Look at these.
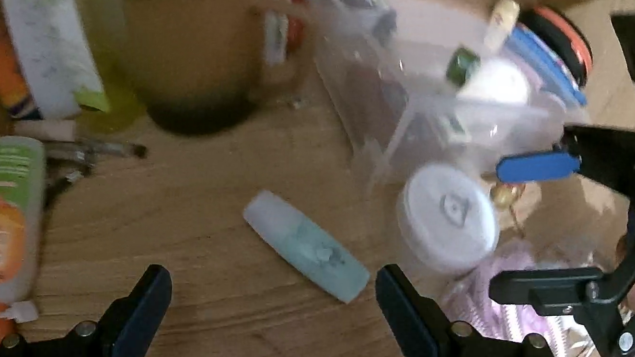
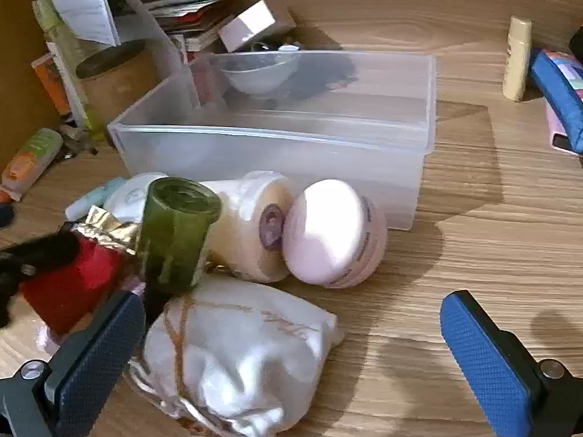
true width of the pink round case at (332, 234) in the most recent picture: 6 centimetres
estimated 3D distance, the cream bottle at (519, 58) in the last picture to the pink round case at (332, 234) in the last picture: 32 centimetres
